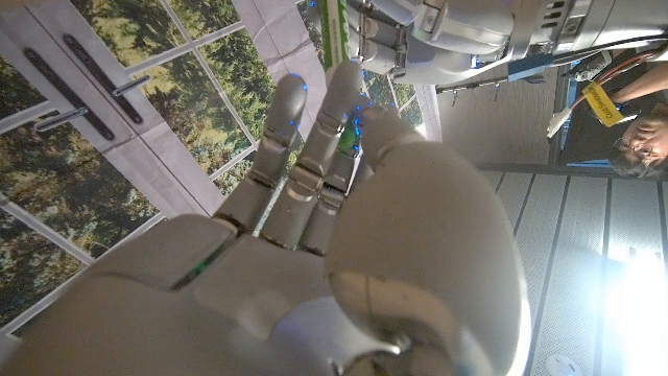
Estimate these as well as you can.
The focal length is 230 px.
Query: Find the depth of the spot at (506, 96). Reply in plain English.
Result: The estimated depth of the spot at (506, 96) from the camera is 5.1ft.
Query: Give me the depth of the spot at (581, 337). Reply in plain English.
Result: The distance between the camera and the spot at (581, 337) comes out to 3.4ft.
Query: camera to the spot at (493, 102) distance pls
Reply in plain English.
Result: The spot at (493, 102) appears at a camera distance of 5.3ft.
